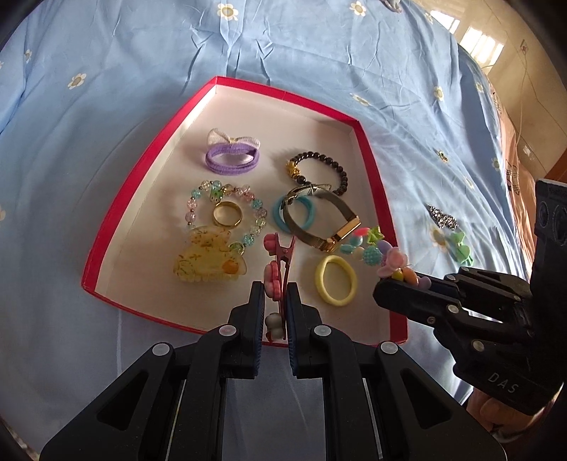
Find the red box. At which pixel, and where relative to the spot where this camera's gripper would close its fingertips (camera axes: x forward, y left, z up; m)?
(369,149), offset (0.101, -0.115, 0.136)

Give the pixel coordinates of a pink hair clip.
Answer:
[280,261]

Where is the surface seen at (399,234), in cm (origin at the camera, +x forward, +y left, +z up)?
(20.3, -13.2, -0.1)

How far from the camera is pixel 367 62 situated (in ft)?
1.191

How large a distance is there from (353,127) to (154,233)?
0.285 metres

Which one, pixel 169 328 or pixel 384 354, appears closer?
pixel 384 354

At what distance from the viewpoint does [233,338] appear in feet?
0.242

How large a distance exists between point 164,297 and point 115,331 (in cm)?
4.4

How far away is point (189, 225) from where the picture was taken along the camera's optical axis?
149 millimetres

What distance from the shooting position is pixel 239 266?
0.404ft

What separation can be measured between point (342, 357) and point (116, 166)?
0.219m

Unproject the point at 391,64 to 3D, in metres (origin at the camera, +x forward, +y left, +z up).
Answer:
(0.365, -0.297, 0.427)

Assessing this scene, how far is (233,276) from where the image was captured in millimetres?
122

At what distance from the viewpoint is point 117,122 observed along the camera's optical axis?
193 mm

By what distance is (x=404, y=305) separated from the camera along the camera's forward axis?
10.0 centimetres

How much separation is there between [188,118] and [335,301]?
222mm

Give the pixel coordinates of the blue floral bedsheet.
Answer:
(106, 124)

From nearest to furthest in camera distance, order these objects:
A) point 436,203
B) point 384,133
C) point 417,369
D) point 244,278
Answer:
point 417,369 < point 244,278 < point 436,203 < point 384,133

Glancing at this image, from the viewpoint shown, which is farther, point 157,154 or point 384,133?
point 384,133

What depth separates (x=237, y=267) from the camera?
122 millimetres
